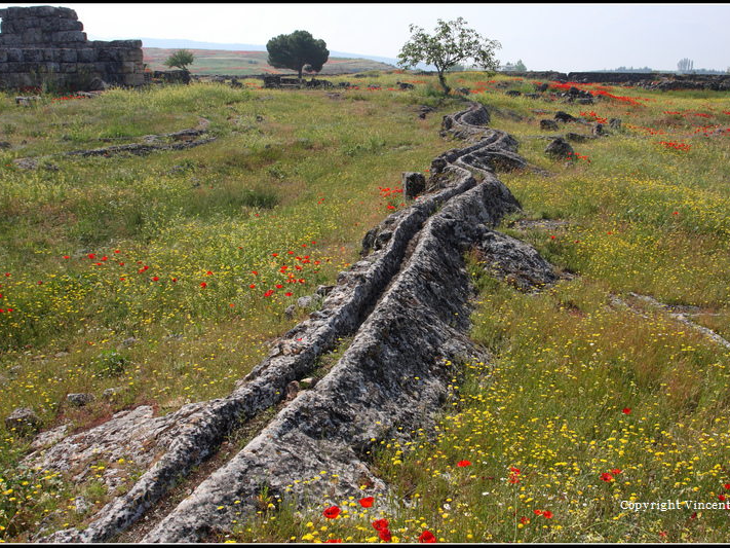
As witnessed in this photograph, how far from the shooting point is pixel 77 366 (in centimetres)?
631

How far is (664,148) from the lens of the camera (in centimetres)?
1953

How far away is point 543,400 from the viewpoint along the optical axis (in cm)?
470

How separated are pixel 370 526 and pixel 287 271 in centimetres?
559

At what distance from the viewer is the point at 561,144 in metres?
17.7

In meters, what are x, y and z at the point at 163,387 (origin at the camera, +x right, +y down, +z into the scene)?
(-2.33, 1.31, 5.37)

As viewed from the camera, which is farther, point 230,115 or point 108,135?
point 230,115

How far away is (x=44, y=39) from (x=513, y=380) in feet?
136

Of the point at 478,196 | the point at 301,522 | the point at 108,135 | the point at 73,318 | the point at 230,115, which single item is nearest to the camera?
the point at 301,522

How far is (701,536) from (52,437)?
573cm

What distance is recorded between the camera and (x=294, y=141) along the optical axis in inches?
823

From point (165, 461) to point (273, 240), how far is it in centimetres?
774

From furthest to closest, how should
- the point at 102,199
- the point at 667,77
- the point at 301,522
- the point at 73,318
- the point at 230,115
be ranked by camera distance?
the point at 667,77, the point at 230,115, the point at 102,199, the point at 73,318, the point at 301,522

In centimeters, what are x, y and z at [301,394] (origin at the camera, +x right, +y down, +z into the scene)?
(-54, 103, 393)

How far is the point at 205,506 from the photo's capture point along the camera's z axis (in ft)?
9.68

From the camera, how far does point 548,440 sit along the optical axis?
401cm

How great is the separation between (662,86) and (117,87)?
159 feet

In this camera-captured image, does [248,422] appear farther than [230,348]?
No

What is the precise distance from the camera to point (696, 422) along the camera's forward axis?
4.40 m

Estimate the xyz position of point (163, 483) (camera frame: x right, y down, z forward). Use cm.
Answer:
(-143, 149, 329)

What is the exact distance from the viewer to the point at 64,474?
12.7 ft

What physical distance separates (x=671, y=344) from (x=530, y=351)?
203 cm

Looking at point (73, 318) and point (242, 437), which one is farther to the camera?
point (73, 318)
